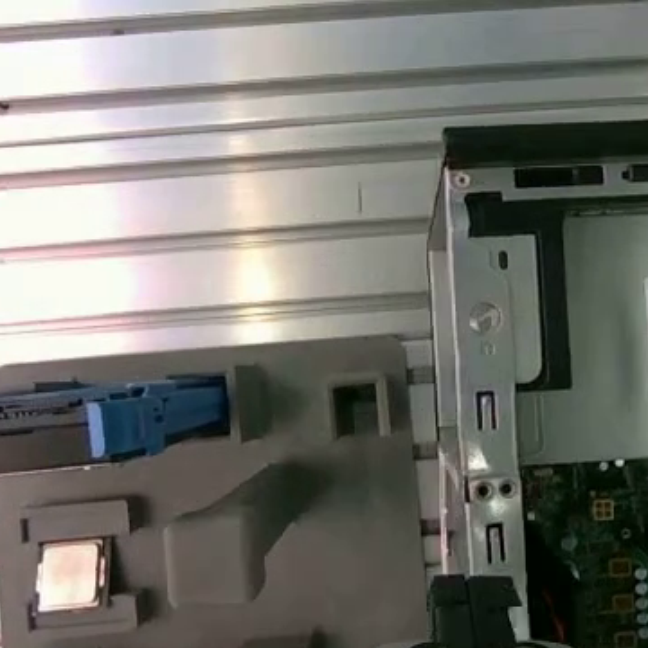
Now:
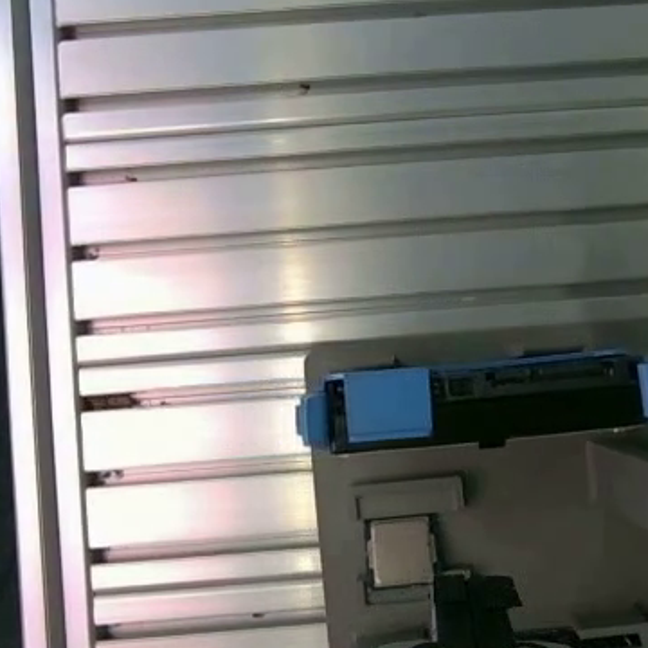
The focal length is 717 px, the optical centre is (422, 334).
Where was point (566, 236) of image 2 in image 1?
[254, 256]
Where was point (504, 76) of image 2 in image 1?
[198, 94]
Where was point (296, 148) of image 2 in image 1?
out of view
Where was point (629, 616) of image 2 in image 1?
[294, 643]
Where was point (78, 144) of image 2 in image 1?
out of view
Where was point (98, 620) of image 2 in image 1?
out of view
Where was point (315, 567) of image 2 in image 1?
out of view
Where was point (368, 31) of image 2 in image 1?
[61, 50]
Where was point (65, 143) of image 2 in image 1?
out of view
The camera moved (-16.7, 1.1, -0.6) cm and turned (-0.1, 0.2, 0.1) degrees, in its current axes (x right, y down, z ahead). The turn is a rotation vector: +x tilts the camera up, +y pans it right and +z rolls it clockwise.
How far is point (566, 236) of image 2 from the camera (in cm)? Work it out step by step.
Same point in image 1: (254, 256)
Lens distortion: small
Corrected for the turn = (254, 256) rotated by (0.1, -0.2, -0.1) degrees = (251, 255)
Disparity in x = 251 - 566 = -315 px
Pixels from centre = 251 - 422 = -171 px
Depth = (focal length × move right - pixels from centre × move ahead) / disparity = (717 × (-16.7) - (-171) × (-0.6)) / (-315) = (-11973.9 - 102.6) / (-315) = -12076.5 / (-315) = 38.3 cm
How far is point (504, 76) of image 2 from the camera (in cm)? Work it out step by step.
Same point in image 1: (198, 94)
Lens distortion: small
Corrected for the turn = (198, 94) rotated by (0.1, -0.2, -0.1) degrees = (195, 93)
Disparity in x = 195 - 504 = -309 px
Pixels from centre = 195 - 422 = -227 px
Depth = (focal length × move right - pixels from centre × move ahead) / disparity = (717 × (-16.7) - (-227) × (-0.6)) / (-309) = (-11973.9 - 136.2) / (-309) = -12110.1 / (-309) = 39.2 cm
